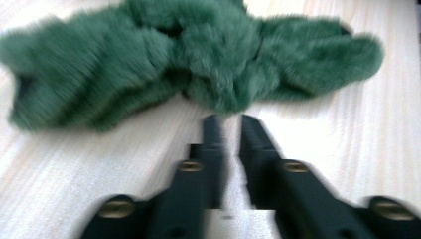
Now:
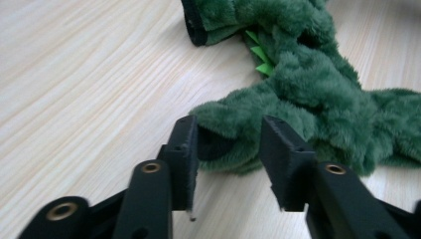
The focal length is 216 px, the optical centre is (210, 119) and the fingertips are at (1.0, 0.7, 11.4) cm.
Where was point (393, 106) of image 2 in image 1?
[281, 30]
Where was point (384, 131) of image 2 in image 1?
[270, 59]
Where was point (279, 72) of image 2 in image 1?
out of view
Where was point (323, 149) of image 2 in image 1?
[194, 84]
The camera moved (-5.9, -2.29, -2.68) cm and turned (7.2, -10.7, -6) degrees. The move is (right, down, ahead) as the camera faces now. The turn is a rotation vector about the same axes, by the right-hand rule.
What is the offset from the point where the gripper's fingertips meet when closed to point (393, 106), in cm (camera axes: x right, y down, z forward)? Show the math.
Match in image 1: (281, 30)
Lens distortion: small
Corrected for the turn = (281, 30) rotated by (-7.2, 10.7, 6) degrees = (333, 64)
Shift in x = 333 - 393 = -60 px
Pixels from centre = 333 - 210 = 123 px
Depth = (focal length * move right - pixels from centre * move ahead) / shift = (216 * (-5.9) - 123 * (-2.68)) / (-60) = (-1274.4 - (-329.64)) / (-60) = -944.76 / (-60) = 15.7 cm
Right of the camera ~ 13.5 cm
Down from the camera ~ -1.0 cm
Offset = (right, down, depth) - fingertips = (13.5, -1.0, 15.7) - (1.0, 0.7, 11.4) = (12.5, -1.7, 4.3) cm
Between the fingers? no
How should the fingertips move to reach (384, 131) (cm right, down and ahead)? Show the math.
Match in image 1: (270, 59)
Lens distortion: small
Corrected for the turn = (270, 59) rotated by (-7.2, 10.7, 6) degrees = (319, 93)
Shift in x = 319 - 384 = -65 px
Pixels from centre = 319 - 210 = 109 px
Depth = (focal length * move right - pixels from centre * move ahead) / shift = (216 * (-5.9) - 109 * (-2.68)) / (-65) = (-1274.4 - (-292.12)) / (-65) = -982.28 / (-65) = 15.1 cm
Right of the camera = (x - centre x) * depth / focal length = (384 - 210) * 15.1 / 216 = 12.2 cm
Down from the camera = (y - centre y) * depth / focal length = (131 - 119) * 15.1 / 216 = 0.8 cm
Offset = (right, down, depth) - fingertips = (12.2, 0.8, 15.1) - (1.0, 0.7, 11.4) = (11.2, 0.1, 3.7) cm
Between the fingers? no
